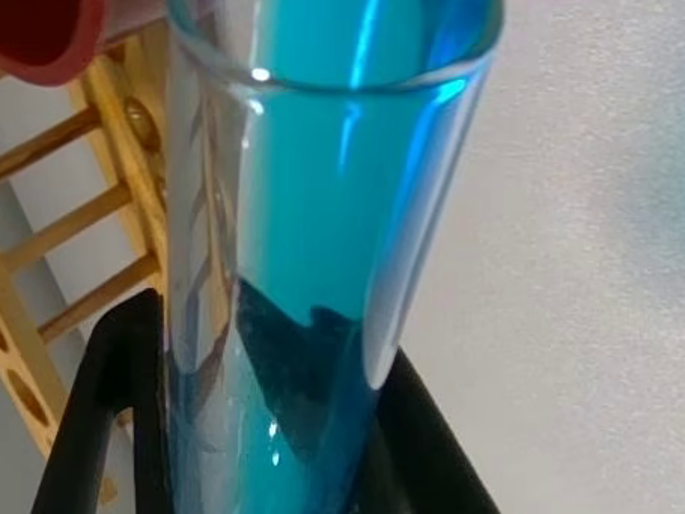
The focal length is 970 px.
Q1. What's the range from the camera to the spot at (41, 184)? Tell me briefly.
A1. The distance between the lens and the spot at (41, 184) is 45.5cm.

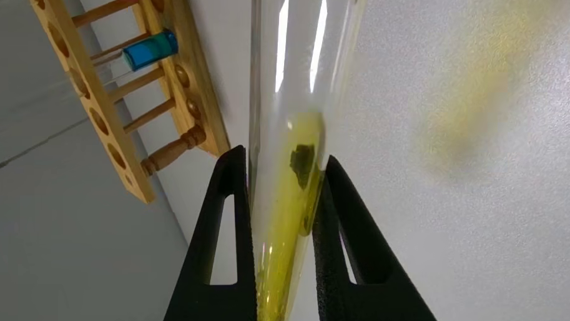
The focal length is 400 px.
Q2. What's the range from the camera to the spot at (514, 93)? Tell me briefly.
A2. The distance between the lens and the spot at (514, 93) is 15.8cm.

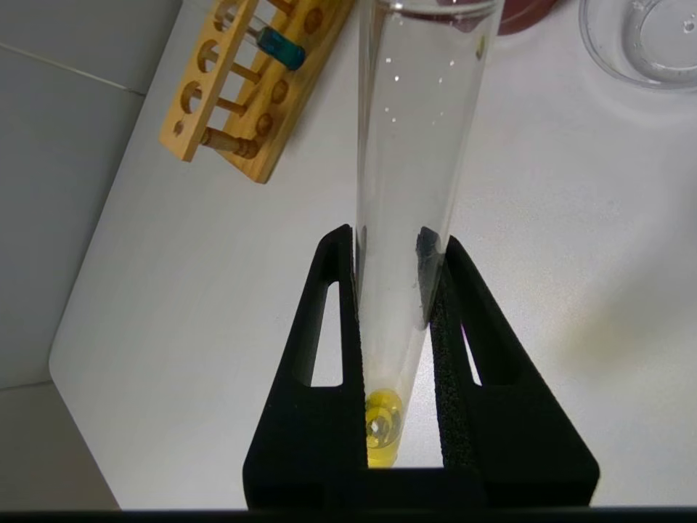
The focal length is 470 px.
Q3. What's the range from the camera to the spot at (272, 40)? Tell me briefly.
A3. The distance between the lens and the spot at (272, 40) is 34.0cm.

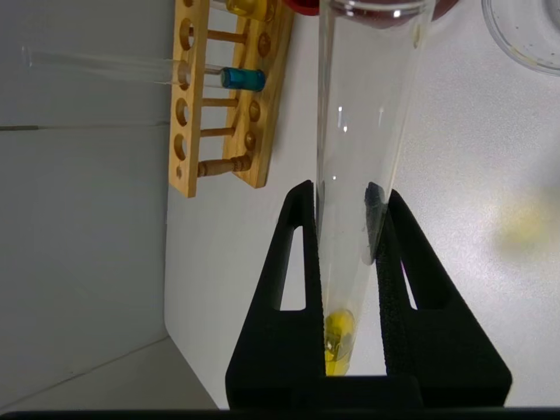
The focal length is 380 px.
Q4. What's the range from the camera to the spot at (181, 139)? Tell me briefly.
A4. The distance between the lens and the spot at (181, 139) is 33.4cm.

